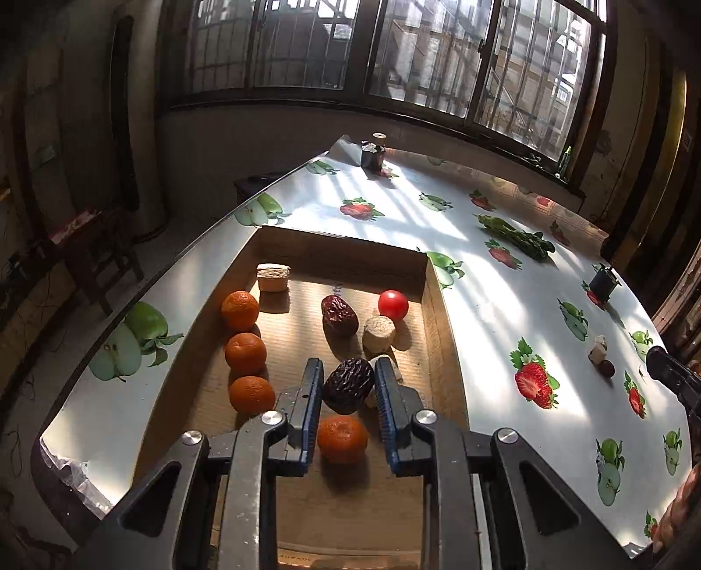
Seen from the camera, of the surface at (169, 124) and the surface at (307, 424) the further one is the surface at (169, 124).
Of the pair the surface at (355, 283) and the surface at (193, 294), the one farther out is the surface at (355, 283).
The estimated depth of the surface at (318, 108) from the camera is 44 in.
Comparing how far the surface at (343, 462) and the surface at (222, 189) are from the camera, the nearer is the surface at (343, 462).
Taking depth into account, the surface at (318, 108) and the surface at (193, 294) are 51 in apart.
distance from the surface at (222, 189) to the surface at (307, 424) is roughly 72 in
